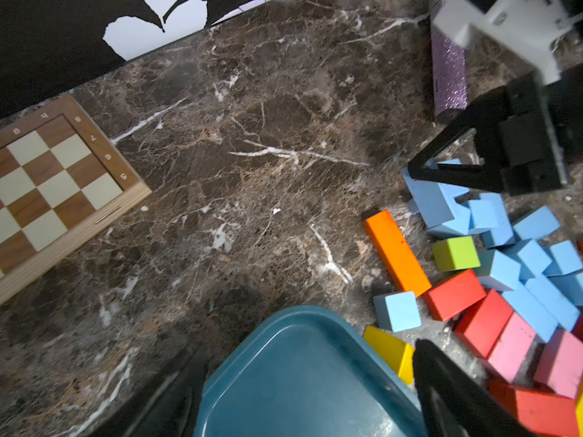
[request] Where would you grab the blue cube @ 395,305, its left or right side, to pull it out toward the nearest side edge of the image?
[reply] right
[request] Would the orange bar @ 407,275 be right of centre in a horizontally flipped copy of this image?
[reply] no
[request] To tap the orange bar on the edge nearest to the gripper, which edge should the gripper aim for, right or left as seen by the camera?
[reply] left
